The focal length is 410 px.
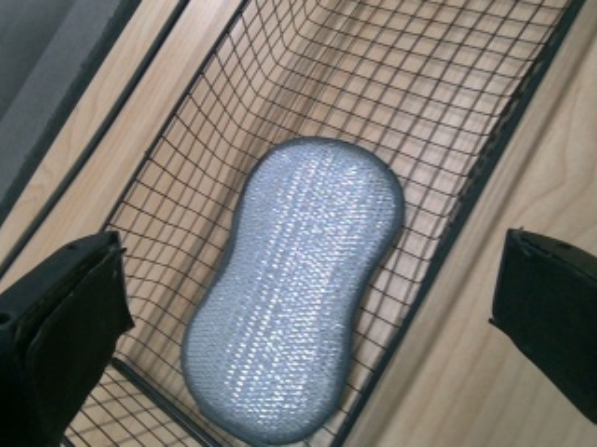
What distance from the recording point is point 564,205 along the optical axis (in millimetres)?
219

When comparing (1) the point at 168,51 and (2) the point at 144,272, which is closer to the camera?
(2) the point at 144,272

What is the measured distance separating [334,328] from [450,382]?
6.4 cm

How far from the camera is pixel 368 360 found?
21.9 cm

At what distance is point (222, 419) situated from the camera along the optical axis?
21.0cm

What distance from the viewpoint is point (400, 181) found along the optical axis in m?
0.243

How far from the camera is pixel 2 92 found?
4.402ft

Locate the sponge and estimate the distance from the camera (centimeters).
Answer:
(293, 280), 22.2 centimeters

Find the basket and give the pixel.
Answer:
(469, 187)

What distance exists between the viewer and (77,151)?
12.56 inches

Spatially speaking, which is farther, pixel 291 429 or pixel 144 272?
pixel 144 272

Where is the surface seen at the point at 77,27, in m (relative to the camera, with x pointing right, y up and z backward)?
(-0.761, 0.679, -1.326)

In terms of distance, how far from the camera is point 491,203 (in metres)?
0.227

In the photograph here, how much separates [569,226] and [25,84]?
5.333 ft

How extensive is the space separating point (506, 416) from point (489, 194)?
112 mm

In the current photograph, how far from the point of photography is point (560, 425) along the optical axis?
0.197m

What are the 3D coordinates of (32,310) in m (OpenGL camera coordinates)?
(-0.040, -0.013, -0.058)

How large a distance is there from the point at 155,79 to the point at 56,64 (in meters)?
1.292
